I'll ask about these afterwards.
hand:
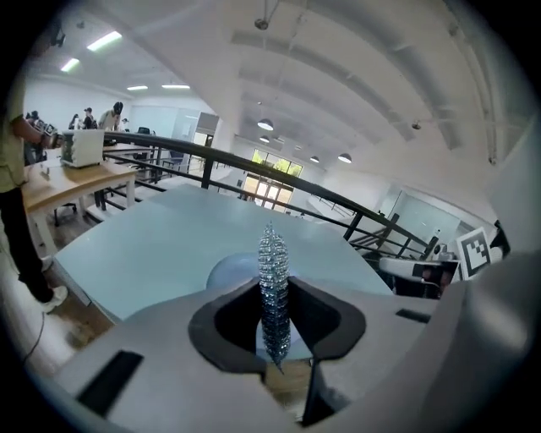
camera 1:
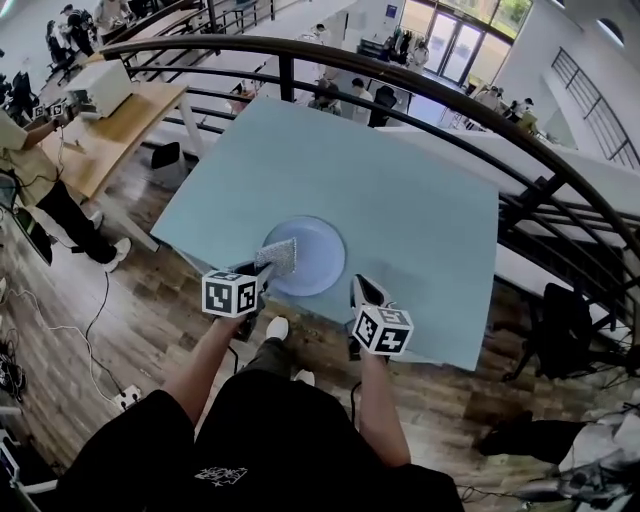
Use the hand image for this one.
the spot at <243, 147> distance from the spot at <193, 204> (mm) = 6461
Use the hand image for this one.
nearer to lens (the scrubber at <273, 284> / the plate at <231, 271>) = scrubber
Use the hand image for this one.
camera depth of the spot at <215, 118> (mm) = 4012
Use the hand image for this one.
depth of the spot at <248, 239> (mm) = 488
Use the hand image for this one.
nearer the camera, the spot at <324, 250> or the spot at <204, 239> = spot at <204, 239>
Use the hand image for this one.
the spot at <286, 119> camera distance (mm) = 4598
